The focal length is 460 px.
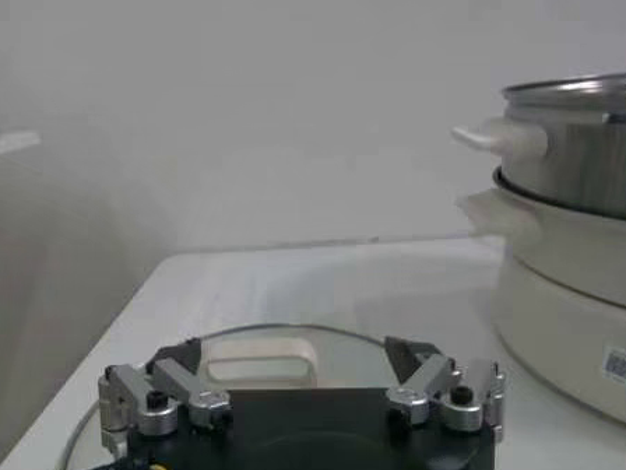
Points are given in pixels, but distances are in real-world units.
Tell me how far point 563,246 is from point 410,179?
1.189 feet

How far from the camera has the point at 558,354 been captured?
1.124 ft

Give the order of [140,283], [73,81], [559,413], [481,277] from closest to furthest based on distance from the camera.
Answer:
[559,413] < [481,277] < [73,81] < [140,283]

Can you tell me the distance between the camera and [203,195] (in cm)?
67.5

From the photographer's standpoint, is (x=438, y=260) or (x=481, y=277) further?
(x=438, y=260)

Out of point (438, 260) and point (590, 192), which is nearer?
point (590, 192)

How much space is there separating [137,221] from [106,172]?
86mm

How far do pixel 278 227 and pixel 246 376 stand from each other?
0.39 meters

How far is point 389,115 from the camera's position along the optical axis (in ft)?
2.12

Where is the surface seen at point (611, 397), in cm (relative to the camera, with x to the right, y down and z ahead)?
(19.4, 10.6, 31.6)

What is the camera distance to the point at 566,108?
0.994ft

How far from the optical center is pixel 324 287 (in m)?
0.56

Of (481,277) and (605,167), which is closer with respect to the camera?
(605,167)

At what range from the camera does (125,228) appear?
2.263 feet

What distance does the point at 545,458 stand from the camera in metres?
0.30

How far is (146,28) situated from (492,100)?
1.567ft

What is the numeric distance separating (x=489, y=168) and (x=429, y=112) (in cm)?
11.9

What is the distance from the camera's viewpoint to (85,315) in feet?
2.41

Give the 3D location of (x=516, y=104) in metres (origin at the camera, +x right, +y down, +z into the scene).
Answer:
(0.148, -0.096, 0.351)

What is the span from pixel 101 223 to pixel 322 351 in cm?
44.5

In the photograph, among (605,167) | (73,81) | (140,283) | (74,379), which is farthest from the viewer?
(140,283)

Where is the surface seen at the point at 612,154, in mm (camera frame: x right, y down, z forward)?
(174, -47, 283)

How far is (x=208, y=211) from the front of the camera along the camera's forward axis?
0.69 m
